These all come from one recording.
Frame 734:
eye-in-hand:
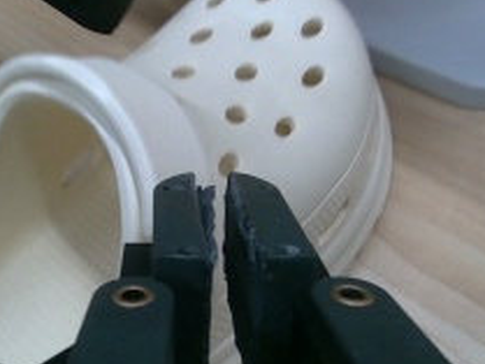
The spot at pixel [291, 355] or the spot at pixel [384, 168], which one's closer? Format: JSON {"answer": "spot at pixel [291, 355]"}
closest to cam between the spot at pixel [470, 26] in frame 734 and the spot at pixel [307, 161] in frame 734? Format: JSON {"answer": "spot at pixel [307, 161] in frame 734"}
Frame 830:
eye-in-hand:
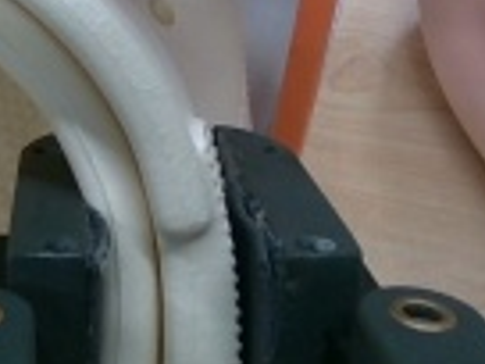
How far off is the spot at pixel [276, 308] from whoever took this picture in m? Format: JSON {"answer_m": 0.078}
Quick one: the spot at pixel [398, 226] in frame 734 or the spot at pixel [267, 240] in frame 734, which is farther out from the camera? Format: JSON {"answer": "spot at pixel [398, 226] in frame 734"}
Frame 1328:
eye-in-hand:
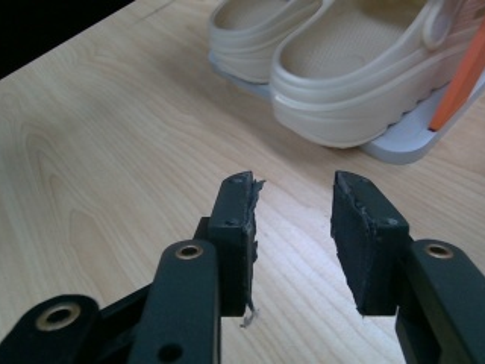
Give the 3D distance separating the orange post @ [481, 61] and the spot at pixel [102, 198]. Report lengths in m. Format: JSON {"answer_m": 0.291}
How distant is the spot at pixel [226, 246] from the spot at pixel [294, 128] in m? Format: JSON {"answer_m": 0.158}
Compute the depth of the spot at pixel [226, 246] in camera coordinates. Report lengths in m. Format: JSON {"answer_m": 0.075}
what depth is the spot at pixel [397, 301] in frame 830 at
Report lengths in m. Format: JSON {"answer_m": 0.077}
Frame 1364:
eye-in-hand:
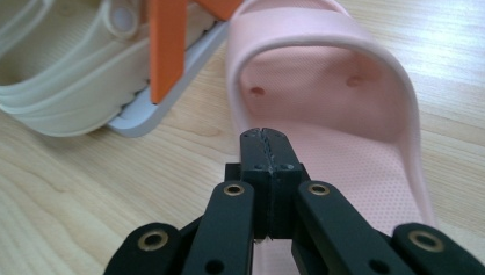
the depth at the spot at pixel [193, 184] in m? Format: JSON {"answer_m": 0.173}
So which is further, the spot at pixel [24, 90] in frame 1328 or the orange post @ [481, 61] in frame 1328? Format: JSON {"answer": "spot at pixel [24, 90] in frame 1328"}
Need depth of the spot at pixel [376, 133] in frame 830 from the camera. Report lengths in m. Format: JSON {"answer_m": 0.228}
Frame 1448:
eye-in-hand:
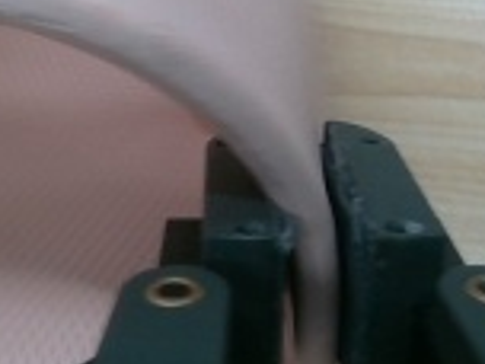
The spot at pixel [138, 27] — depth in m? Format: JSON {"answer_m": 0.075}
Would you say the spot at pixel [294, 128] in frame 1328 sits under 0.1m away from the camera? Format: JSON {"answer": false}
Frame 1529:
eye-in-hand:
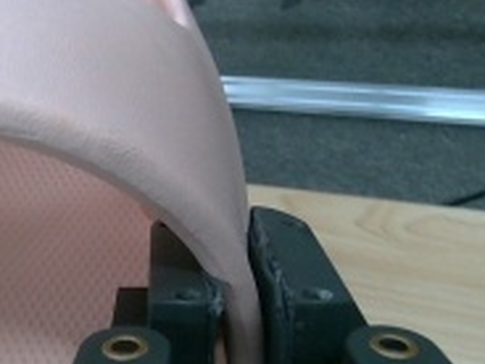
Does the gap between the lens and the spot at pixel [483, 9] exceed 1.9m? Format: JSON {"answer": false}
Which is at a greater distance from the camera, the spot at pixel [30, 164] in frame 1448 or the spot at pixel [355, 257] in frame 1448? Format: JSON {"answer": "spot at pixel [30, 164] in frame 1448"}
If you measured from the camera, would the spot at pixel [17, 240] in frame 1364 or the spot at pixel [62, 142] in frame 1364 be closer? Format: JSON {"answer": "spot at pixel [17, 240] in frame 1364"}
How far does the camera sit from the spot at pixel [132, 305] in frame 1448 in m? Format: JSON {"answer_m": 0.069}
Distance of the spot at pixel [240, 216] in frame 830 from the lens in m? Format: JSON {"answer_m": 0.087}
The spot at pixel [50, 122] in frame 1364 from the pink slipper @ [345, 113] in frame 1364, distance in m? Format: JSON {"answer_m": 0.207}
